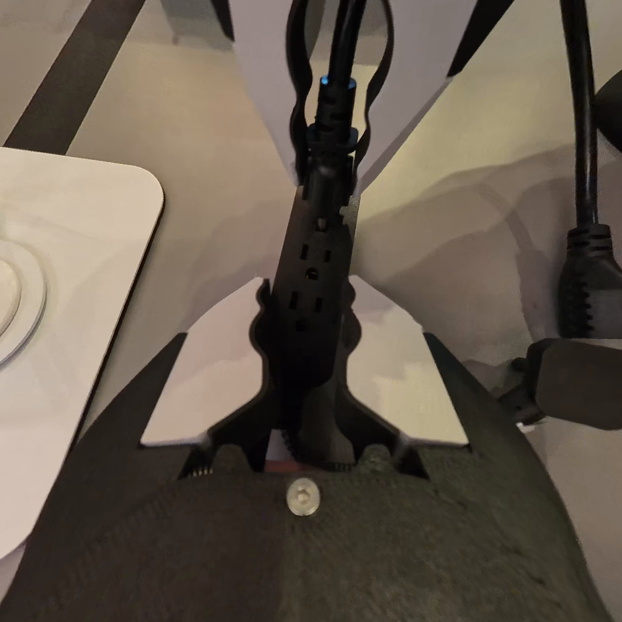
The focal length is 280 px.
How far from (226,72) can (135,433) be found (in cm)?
27.1

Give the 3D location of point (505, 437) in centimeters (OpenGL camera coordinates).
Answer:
(4.3, -2.8, -6.4)

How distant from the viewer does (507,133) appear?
0.21 m

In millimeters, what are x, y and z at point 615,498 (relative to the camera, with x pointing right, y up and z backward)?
(151, -92, -145)

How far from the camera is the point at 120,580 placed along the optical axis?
4.1cm

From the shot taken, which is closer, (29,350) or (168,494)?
(168,494)

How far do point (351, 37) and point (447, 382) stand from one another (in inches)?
4.51

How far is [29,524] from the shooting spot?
0.428 feet

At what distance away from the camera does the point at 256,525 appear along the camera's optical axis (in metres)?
0.05

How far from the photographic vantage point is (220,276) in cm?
17.1

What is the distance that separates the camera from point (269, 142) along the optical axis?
0.654 ft

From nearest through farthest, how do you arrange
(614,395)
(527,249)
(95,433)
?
(95,433)
(614,395)
(527,249)

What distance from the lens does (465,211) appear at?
18.7cm

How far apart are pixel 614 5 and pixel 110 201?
0.46 meters

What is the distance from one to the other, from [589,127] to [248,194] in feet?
0.64

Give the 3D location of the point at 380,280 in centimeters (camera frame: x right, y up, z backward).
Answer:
(4.3, 2.0, -17.3)

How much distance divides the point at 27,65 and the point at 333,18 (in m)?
0.26

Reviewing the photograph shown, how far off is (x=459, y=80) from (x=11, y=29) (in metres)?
0.38

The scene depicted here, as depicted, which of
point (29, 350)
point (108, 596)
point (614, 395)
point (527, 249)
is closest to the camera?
point (108, 596)

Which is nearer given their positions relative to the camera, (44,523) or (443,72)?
(44,523)

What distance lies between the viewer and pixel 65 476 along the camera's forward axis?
5.6 cm

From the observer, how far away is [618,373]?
0.382 ft

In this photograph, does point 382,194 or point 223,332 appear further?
point 382,194
